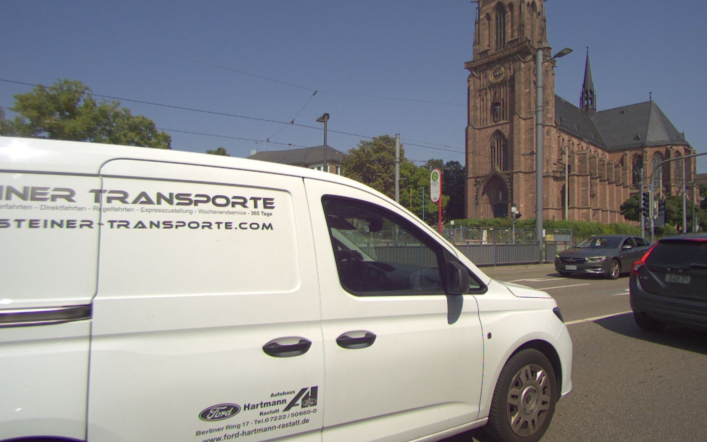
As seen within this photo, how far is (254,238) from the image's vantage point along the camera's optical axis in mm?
1728

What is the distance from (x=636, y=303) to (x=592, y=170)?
79.7m

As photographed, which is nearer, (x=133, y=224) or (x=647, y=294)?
(x=133, y=224)

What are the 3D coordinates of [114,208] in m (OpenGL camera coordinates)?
(-0.98, 0.05, -1.60)

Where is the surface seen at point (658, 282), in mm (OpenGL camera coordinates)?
(4079, -790, -5154)

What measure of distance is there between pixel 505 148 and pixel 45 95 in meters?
74.4

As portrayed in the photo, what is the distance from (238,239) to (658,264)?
578 centimetres

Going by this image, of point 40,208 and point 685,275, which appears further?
point 685,275

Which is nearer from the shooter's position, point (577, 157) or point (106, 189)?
point (106, 189)

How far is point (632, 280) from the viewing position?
214 inches

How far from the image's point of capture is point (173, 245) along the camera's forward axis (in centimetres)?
157

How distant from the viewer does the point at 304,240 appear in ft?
6.17

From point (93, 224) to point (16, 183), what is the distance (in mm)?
292

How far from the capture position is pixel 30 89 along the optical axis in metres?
1.46

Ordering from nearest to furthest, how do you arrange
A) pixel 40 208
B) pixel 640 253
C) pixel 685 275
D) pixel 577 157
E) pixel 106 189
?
pixel 40 208
pixel 106 189
pixel 685 275
pixel 640 253
pixel 577 157

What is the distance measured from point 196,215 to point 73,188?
0.47 m

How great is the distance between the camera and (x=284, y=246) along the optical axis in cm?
181

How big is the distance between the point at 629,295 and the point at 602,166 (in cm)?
8463

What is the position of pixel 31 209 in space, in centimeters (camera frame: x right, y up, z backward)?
(-119, 4, -145)

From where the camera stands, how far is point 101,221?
1.59 metres

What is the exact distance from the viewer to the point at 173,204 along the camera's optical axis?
1704 millimetres

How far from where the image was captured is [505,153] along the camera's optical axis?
229ft

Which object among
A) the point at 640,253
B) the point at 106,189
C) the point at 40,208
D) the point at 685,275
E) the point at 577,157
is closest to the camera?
the point at 40,208
